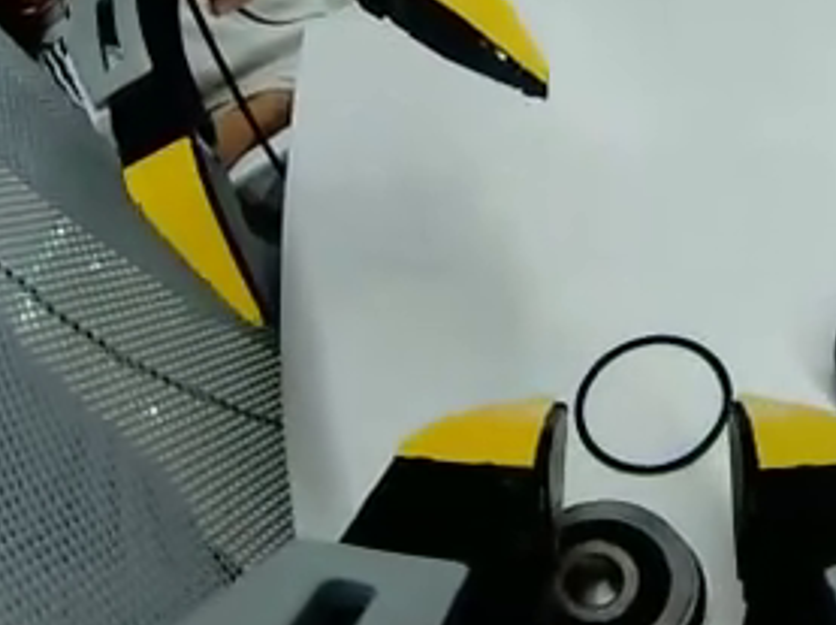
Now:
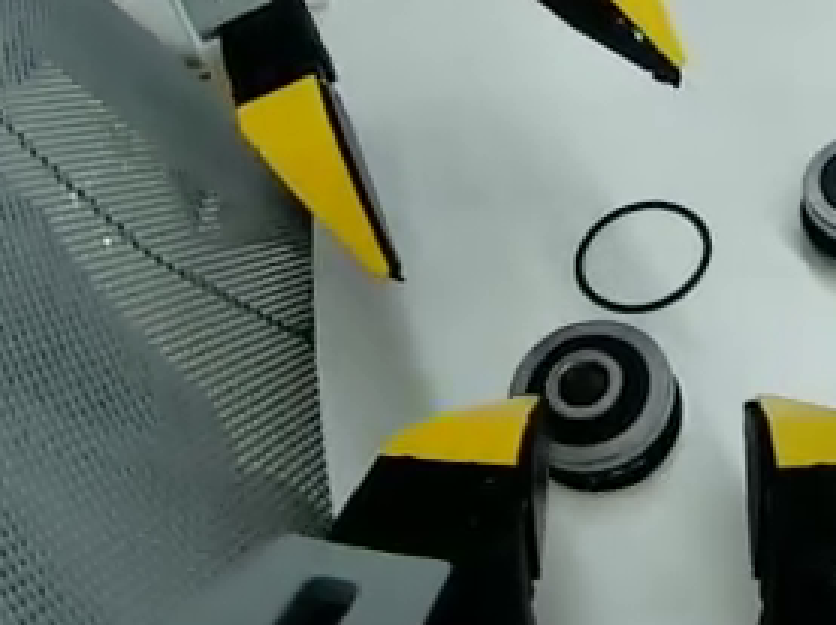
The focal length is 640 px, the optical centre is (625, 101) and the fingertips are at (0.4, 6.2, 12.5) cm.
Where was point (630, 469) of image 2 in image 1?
out of view
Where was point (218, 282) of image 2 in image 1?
[179, 373]
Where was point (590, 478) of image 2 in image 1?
out of view
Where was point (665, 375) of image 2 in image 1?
[685, 558]
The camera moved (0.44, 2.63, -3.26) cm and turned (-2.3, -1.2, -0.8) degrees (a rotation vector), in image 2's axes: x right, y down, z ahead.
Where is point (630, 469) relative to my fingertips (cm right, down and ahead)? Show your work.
Same point in image 1: out of view, so can't triangulate
Depth by eye: about 13.0 cm
Right of the camera: about 0.1 cm
Down from the camera: about 8.5 cm
From the fingertips = (right, down, depth) - fingertips = (0.1, 8.5, 13.0) - (0.4, 6.2, 12.5) = (-0.3, 2.3, 0.5) cm
Between the fingers? no
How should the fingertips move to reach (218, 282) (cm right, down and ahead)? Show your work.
Same point in image 1: (179, 373)
Lens distortion: too large to triangulate
Depth by eye: about 20.0 cm
Right of the camera: about -15.4 cm
Down from the camera: about 6.9 cm
From the fingertips = (right, down, depth) - fingertips = (-15.4, 6.9, 20.0) - (0.4, 6.2, 12.5) = (-15.8, 0.7, 7.5) cm
Between the fingers? no
